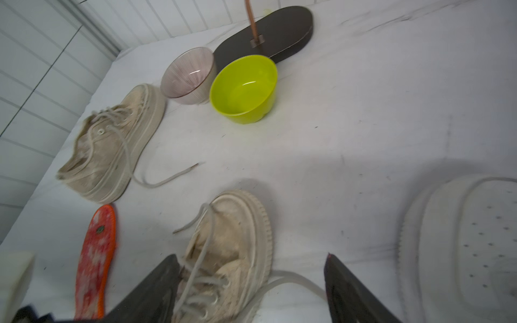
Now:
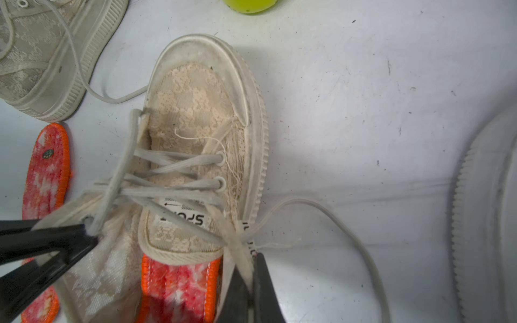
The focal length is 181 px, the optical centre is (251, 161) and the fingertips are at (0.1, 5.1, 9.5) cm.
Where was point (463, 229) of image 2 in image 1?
[404, 287]
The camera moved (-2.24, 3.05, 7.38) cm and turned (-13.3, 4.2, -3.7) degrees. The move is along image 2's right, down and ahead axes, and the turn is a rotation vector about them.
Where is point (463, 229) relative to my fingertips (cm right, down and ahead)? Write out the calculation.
In image 1: (404, 287)
Lens distortion: small
Without the rotation = (404, 287) rotated by (13.3, -4.2, 3.7) degrees = (361, 235)
Parallax in x = 361 - 463 = -102 px
Pixels from centre = 361 - 251 = 110 px
Depth = (focal length · move right - pixels from centre · move ahead) / parallax = (181 · (-2.24) - 110 · 7.38) / (-102) = (-405.44 - 811.8) / (-102) = -1217.24 / (-102) = 11.9 cm
Right of the camera ≈ 14.0 cm
Down from the camera ≈ 4.2 cm
Offset = (right, down, depth) - fingertips = (14.0, 4.2, 11.9) - (0.1, 5.1, 9.5) = (13.9, -0.9, 2.4) cm
Between the fingers? no
